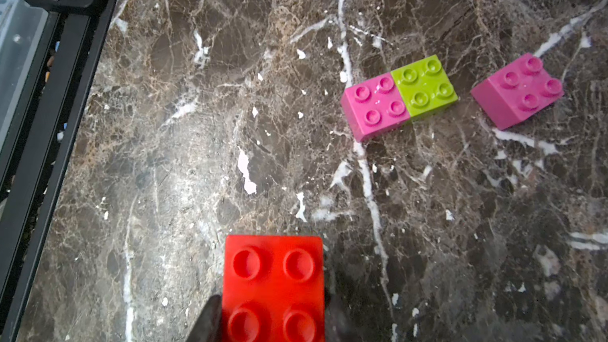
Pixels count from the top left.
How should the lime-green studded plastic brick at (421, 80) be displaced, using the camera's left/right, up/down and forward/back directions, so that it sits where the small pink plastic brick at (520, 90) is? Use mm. Right by 57 millimetres / down by 7 millimetres / back by 7 millimetres
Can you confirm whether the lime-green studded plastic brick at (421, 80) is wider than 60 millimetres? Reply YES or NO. NO
